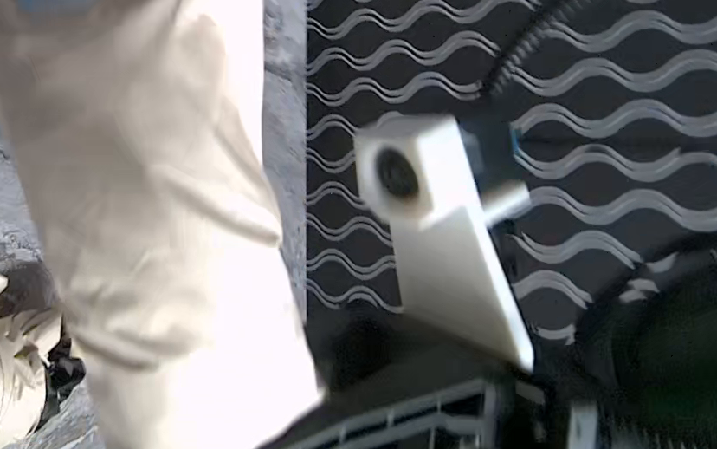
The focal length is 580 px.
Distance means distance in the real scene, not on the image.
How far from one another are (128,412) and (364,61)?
2.171 ft

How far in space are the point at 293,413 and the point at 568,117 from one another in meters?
0.590

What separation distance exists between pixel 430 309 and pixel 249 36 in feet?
0.432

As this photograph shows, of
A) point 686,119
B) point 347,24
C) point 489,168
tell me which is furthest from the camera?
point 347,24

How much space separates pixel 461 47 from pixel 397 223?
54.0 cm

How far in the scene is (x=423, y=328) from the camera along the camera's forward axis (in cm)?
23.7

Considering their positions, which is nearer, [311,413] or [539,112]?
[311,413]

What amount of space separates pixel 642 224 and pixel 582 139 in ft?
0.309

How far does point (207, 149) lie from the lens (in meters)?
0.142

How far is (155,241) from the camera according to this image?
140 millimetres

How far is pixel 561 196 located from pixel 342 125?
0.826ft

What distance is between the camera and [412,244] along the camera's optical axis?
0.235 m

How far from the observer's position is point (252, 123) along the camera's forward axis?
6.10 inches

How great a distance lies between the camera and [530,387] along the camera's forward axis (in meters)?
0.224

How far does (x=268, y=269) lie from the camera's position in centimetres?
15.9

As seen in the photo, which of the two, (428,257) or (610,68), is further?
(610,68)

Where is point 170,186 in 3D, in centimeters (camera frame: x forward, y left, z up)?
(13.8, 4.6, 0.9)

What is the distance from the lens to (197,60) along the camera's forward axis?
0.452 feet

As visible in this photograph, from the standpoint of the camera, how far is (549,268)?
0.709m

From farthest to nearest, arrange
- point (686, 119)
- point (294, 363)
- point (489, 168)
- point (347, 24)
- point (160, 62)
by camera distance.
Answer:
point (347, 24) > point (686, 119) > point (489, 168) > point (294, 363) > point (160, 62)

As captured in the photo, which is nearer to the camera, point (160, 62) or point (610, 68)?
point (160, 62)

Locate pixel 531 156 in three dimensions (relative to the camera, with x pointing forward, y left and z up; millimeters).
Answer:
(709, -175, 74)

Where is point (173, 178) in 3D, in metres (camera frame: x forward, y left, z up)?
(0.138, 0.045, 0.010)
